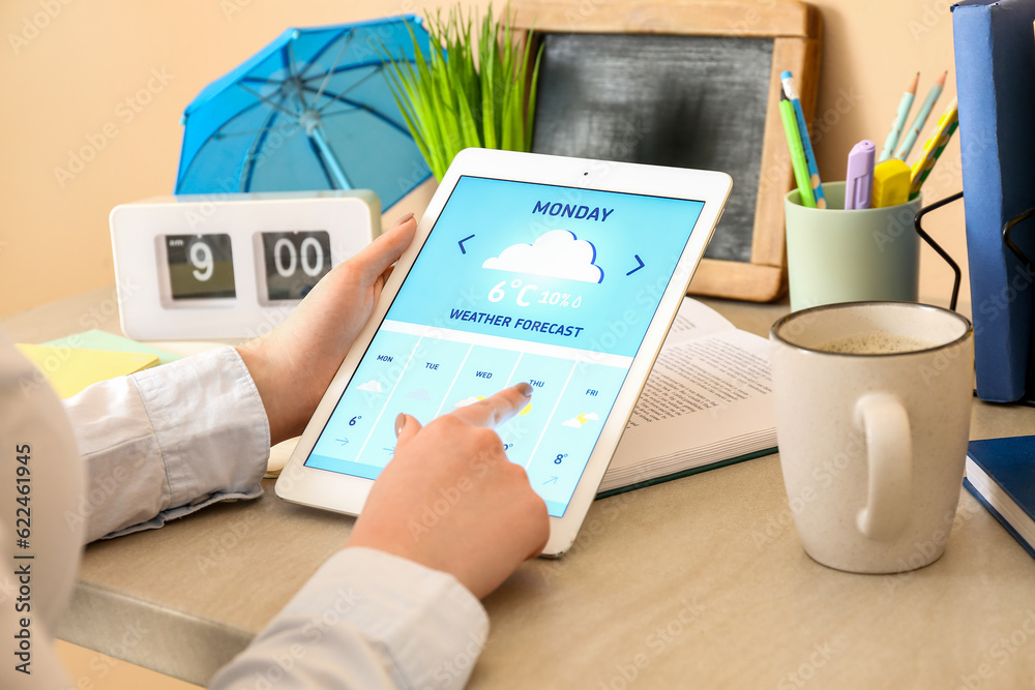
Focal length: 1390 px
camera range to the white ceramic mug at x=874, y=430 (inches) ... 23.6
further back: the tablet computer at x=518, y=320 or the white clock case at x=246, y=256 ... white clock case
the tablet computer at x=518, y=320 width (real) (inches) ... 6.3
the white ceramic mug at x=874, y=430 - width (inches) ... 3.4
approx. length of the white clock case at x=246, y=256 (inches) ... 7.6
the open book at x=698, y=405 camera range (inches) ... 30.6
